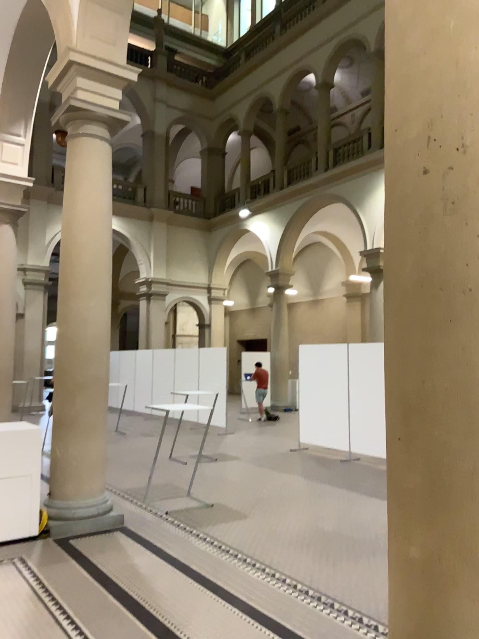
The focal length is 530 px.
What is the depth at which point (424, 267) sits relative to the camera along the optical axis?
6.21ft

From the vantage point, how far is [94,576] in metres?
3.86

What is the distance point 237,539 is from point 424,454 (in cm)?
326

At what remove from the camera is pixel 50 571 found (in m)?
3.93

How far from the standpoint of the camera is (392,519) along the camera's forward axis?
1932mm

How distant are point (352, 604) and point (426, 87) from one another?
3151 mm

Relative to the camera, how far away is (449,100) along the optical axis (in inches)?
73.6

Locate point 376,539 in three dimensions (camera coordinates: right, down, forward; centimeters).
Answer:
(121, 198, 466)

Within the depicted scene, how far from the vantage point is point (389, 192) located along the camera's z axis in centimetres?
205

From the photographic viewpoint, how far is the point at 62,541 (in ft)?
14.9

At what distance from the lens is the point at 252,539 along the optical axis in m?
4.65

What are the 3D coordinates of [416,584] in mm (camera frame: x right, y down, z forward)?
(610, 930, 1828)

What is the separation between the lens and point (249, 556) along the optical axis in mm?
4273

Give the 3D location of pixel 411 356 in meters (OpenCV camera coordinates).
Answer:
(0.62, 0.16, 1.92)

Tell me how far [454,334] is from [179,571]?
3.11 m
